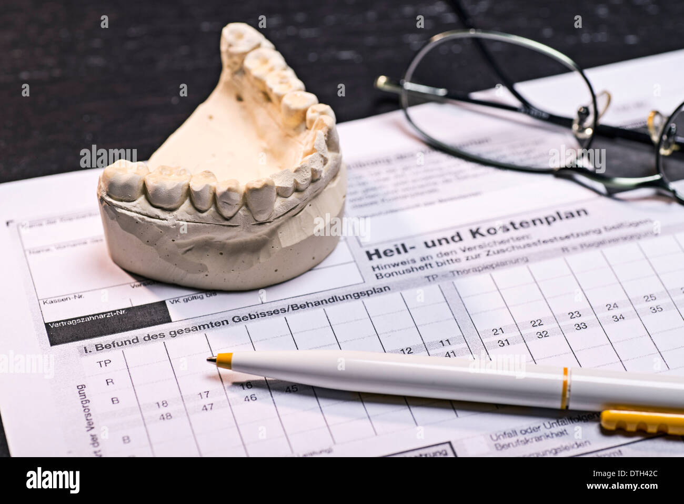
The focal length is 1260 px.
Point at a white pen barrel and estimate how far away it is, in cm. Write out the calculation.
Position in the image: (410, 374)
Endpoints: (232, 361), (563, 388)
Apparent size = sqrt((563 - 232)**2 + (388 - 361)**2) = 332 px
True size ~ 7.7 cm
Depth = focal length * true size / apparent size = 1260 * 7.7 / 332 = 29.2 cm
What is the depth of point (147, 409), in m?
0.292
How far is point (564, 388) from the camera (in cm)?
29.1
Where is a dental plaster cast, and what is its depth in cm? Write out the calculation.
Position in the image: (231, 180)
Endpoints: (149, 277), (309, 92)
Apparent size = sqrt((309 - 149)**2 + (277 - 92)**2) = 245 px
True size ~ 6.1 cm
Depth = focal length * true size / apparent size = 1260 * 6.1 / 245 = 31.4 cm
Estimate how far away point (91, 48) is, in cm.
40.0
